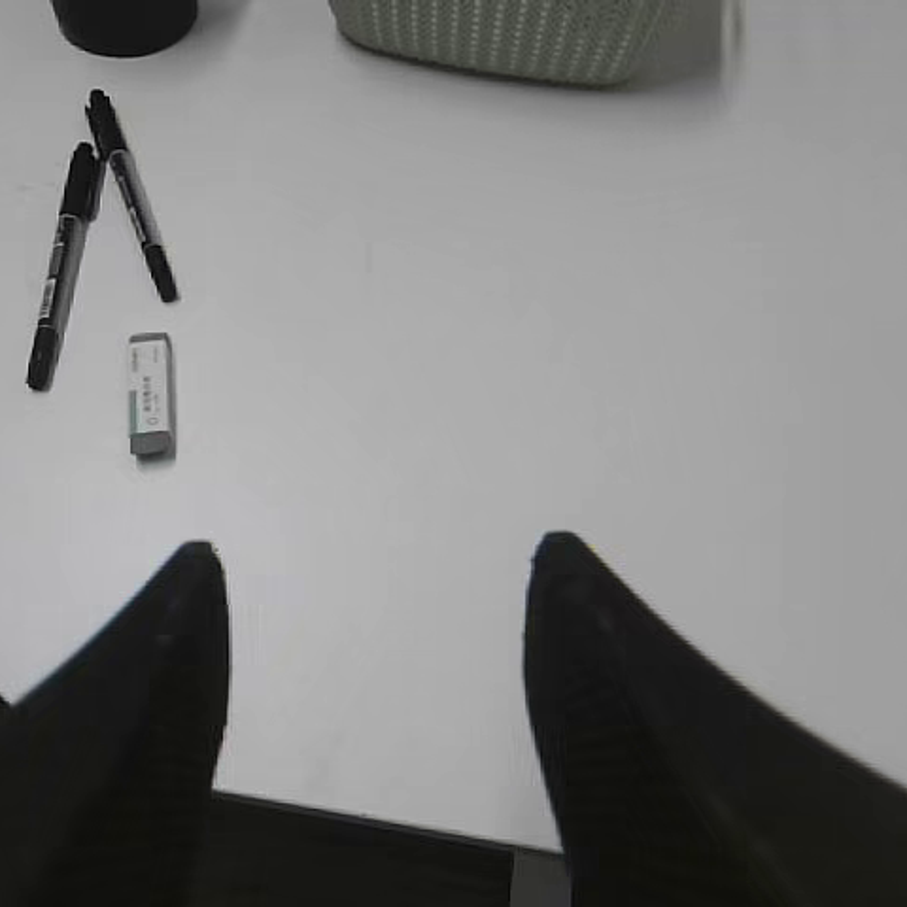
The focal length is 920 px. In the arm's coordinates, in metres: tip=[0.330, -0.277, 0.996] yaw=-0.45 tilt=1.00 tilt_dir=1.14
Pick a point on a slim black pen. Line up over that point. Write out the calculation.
Slim black pen: at (78, 206)
Going straight down, the gripper lands at: (392, 851)
Error right in the image ≈ -0.134 m
Error up in the image ≈ 0.263 m
Image right, in the arm's axes = (cos(yaw), sin(yaw)) = (cos(-0.45), sin(-0.45)) = (0.900, -0.435)
Image up, in the arm's axes = (-sin(yaw), cos(yaw)) = (0.435, 0.900)
Move = error right × image right + error up × image up = -0.134 × (0.900, -0.435) + 0.263 × (0.435, 0.900) = (-0.006, 0.295) m
Goal = tip + move = (0.330, -0.277) + (-0.006, 0.295) = (0.324, 0.018) m
Length of the move = √((-0.006)² + 0.295²) = 0.295 m
Lined up before moving (within 0.02 m)? 0.295 ≥ 0.02, so no
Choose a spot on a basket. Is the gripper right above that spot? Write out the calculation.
Basket: at (579, 42)
Going straight down, the gripper lands at: (392, 851)
Error right in the image ≈ 0.099 m
Error up in the image ≈ 0.348 m
Image right, in the arm's axes = (cos(yaw), sin(yaw)) = (cos(-0.45), sin(-0.45)) = (0.900, -0.435)
Image up, in the arm's axes = (-sin(yaw), cos(yaw)) = (0.435, 0.900)
Move = error right × image right + error up × image up = 0.099 × (0.900, -0.435) + 0.348 × (0.435, 0.900) = (0.240, 0.270) m
Goal = tip + move = (0.330, -0.277) + (0.240, 0.270) = (0.570, -0.007) m
Length of the move = √(0.240² + 0.270²) = 0.361 m
Lined up (within 0.02 m)? 0.361 ≥ 0.02, so no
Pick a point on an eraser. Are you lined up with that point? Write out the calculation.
Eraser: at (150, 350)
Going straight down, the gripper lands at: (392, 851)
Error right in the image ≈ -0.093 m
Error up in the image ≈ 0.182 m
Image right, in the arm's axes = (cos(yaw), sin(yaw)) = (cos(-0.45), sin(-0.45)) = (0.900, -0.435)
Image up, in the arm's axes = (-sin(yaw), cos(yaw)) = (0.435, 0.900)
Move = error right × image right + error up × image up = -0.093 × (0.900, -0.435) + 0.182 × (0.435, 0.900) = (-0.005, 0.204) m
Goal = tip + move = (0.330, -0.277) + (-0.005, 0.204) = (0.325, -0.073) m
Length of the move = √((-0.005)² + 0.204²) = 0.204 m
Lined up (within 0.02 m)? 0.204 ≥ 0.02, so no
